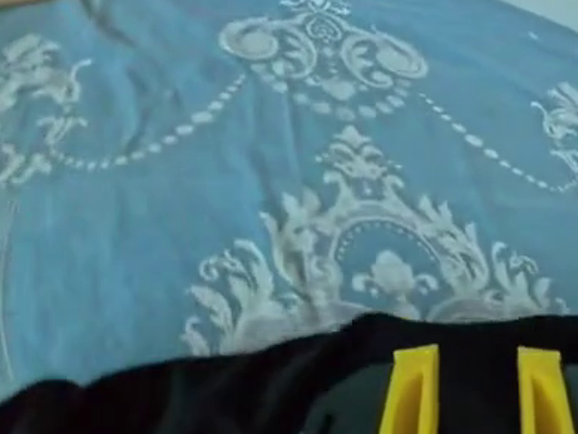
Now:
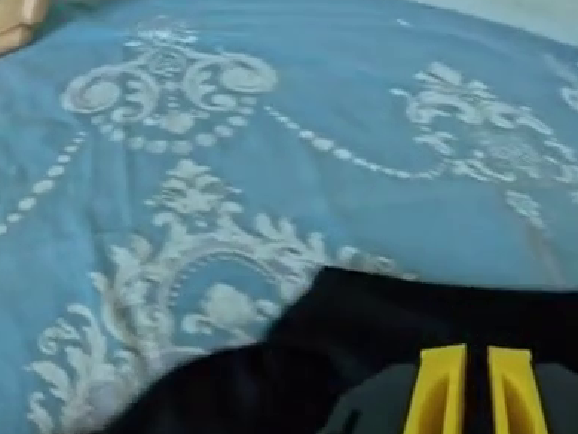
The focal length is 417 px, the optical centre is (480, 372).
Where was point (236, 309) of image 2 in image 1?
[401, 278]
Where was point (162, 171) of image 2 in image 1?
[328, 132]
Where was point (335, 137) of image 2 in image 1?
[483, 136]
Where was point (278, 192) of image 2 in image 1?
[435, 176]
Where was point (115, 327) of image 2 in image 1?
[284, 270]
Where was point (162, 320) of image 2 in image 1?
[331, 272]
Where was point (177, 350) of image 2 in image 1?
[345, 304]
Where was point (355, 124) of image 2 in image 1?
[501, 128]
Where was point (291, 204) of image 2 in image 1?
[448, 190]
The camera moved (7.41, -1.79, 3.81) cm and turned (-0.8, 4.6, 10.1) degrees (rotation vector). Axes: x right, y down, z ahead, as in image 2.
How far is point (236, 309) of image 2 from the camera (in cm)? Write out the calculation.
Match in image 1: (401, 278)
Lens distortion: too large to triangulate
Estimated depth ~ 26.0 cm
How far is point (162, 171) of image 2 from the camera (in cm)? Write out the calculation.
Match in image 1: (328, 132)
Lens distortion: too large to triangulate
Estimated depth ~ 27.2 cm
